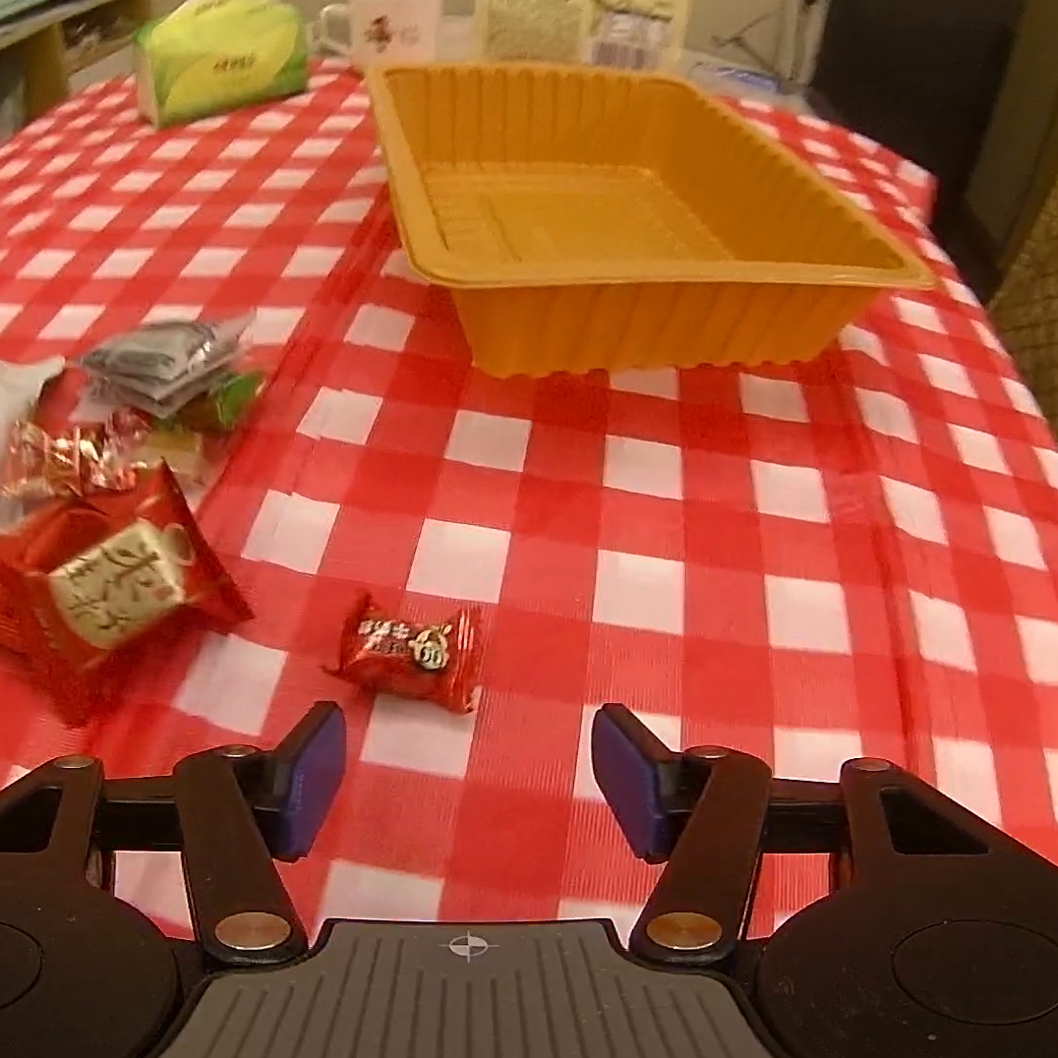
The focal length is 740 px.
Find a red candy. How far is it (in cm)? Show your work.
Pixel: (383, 654)
Edges: (343, 629), (479, 664)
Apparent size = √((479 - 343)² + (664 - 629)²) = 140 px
Actual size ≈ 3.7 cm
Distance from the camera = focal length × actual size / apparent size = 740 × 3.7 / 140 = 19.6 cm
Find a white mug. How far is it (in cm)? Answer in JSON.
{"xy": [395, 24], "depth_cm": 51.4}
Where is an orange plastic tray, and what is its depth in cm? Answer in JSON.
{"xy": [603, 219], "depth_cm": 38.3}
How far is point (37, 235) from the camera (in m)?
0.38
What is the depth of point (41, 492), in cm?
23.1
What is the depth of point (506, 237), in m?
0.36
